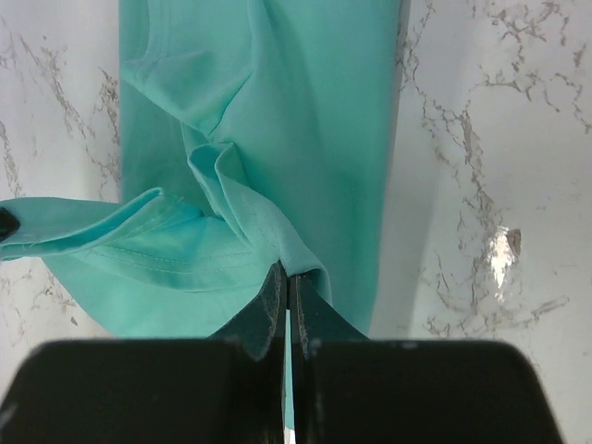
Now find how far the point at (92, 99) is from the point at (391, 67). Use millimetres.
Just about 240 mm.
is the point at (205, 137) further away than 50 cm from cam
No
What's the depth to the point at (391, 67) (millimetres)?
Somewhere near 196 mm.
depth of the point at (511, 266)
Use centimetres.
Its depth is about 19.3 cm.
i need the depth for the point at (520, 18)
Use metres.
It's roughly 0.173 m from the lens.
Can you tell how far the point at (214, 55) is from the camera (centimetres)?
It's about 22.2 cm away.
